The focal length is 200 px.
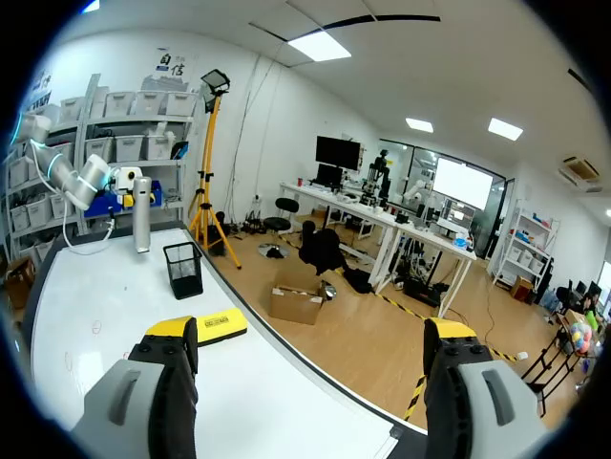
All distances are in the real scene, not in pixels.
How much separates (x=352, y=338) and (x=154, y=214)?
237.5cm

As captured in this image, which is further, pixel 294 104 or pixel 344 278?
pixel 294 104

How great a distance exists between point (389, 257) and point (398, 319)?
61.8 cm

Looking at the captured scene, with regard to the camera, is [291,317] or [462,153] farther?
[462,153]

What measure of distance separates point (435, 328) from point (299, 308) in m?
1.34

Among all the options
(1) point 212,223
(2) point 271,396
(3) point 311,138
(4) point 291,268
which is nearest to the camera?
(2) point 271,396

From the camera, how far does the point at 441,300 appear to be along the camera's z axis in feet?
6.00

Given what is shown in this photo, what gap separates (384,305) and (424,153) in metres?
4.83

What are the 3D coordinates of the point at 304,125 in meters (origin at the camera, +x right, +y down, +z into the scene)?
(-0.113, -1.877, 3.145)

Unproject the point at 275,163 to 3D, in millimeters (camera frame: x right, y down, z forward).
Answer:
(-555, -1117, 3010)

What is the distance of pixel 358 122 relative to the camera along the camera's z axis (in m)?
4.26

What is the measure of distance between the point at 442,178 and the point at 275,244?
6.848 feet

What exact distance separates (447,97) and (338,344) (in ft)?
11.65

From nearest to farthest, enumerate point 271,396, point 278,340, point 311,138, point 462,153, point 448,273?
point 271,396
point 278,340
point 448,273
point 311,138
point 462,153

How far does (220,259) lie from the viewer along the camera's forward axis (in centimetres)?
192.9

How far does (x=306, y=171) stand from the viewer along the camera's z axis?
359.9 cm

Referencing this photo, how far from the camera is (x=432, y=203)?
2.42 meters

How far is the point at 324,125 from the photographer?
3.49 metres

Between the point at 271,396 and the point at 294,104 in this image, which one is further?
the point at 294,104

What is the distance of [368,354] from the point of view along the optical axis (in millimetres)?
1167

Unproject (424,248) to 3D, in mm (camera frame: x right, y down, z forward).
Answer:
(1956, 243, 3068)

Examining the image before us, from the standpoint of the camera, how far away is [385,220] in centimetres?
173.9

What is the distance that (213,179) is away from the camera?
7.704 ft
